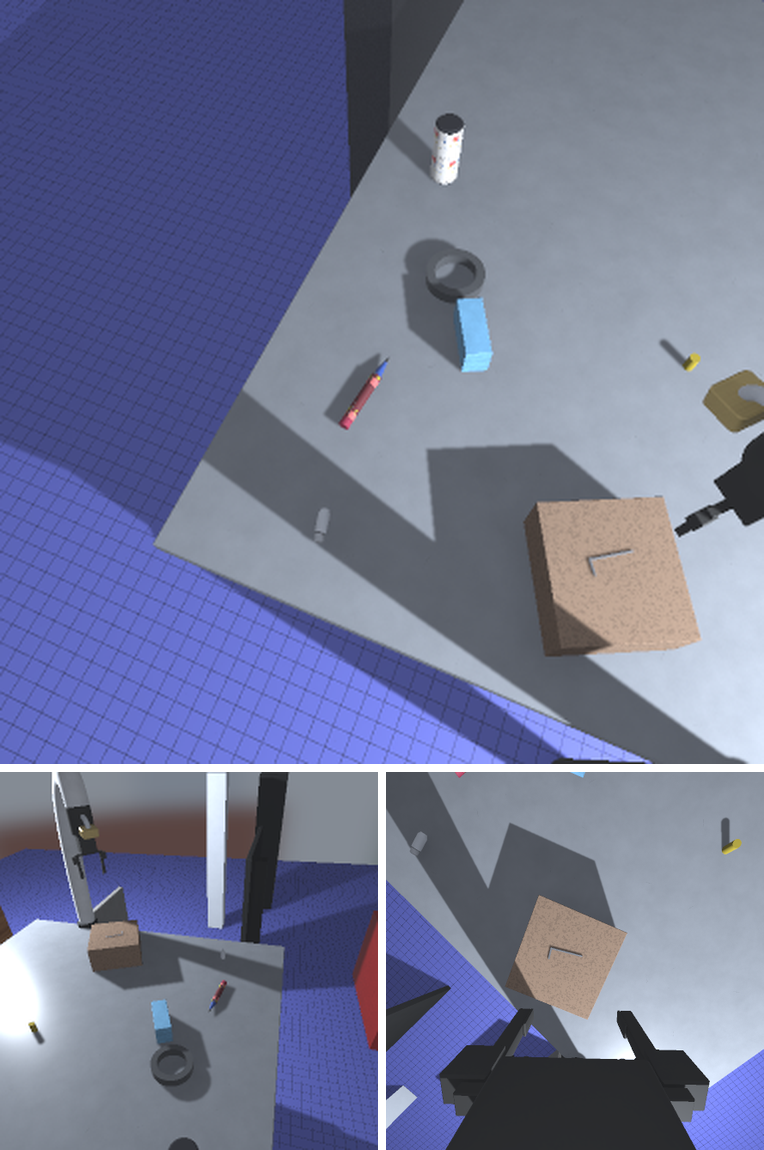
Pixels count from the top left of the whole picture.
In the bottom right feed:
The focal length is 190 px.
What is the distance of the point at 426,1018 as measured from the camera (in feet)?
4.89

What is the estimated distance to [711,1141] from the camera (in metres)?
1.61

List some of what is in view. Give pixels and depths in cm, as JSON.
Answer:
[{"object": "box", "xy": [565, 969], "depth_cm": 36.9}, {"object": "cap", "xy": [731, 846], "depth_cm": 39.4}, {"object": "hex key", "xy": [558, 949], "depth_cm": 36.1}, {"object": "plug", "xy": [419, 843], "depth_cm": 41.5}]

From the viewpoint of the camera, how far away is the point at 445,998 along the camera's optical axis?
1.47 m

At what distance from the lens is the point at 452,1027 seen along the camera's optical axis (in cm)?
149.9

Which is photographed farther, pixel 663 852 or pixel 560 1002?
pixel 663 852

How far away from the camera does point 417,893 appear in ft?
1.46

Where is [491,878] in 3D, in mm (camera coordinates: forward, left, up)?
(436, 191, 190)

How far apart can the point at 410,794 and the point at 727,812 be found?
68.5 centimetres

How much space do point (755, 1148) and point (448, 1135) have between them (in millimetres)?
2721

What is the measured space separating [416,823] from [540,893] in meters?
0.31

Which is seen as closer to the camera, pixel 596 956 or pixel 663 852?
pixel 596 956

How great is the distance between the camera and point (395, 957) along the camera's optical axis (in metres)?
1.43

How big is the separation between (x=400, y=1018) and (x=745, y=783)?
68.60 inches

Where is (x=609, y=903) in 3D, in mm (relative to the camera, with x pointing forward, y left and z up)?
(440, -81, 133)

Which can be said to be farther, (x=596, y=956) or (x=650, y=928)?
(x=650, y=928)

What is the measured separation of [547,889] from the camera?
438 mm

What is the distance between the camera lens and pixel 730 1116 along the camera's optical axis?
1572 millimetres
